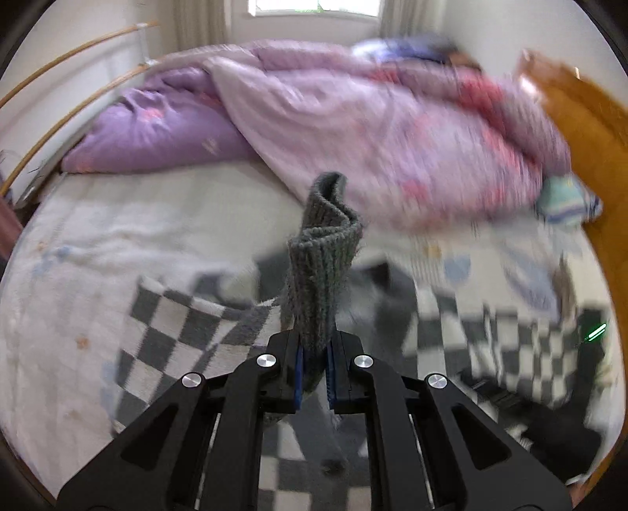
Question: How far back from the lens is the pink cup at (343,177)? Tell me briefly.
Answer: No pink cup in view, so I can't say.

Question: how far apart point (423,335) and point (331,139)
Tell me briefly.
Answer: Estimated: 14.4 in.

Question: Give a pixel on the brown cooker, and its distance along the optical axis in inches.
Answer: I can't answer that: there isn't a brown cooker in the photo.

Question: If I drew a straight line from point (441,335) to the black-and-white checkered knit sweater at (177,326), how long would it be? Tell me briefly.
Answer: Just about 14.1 in.

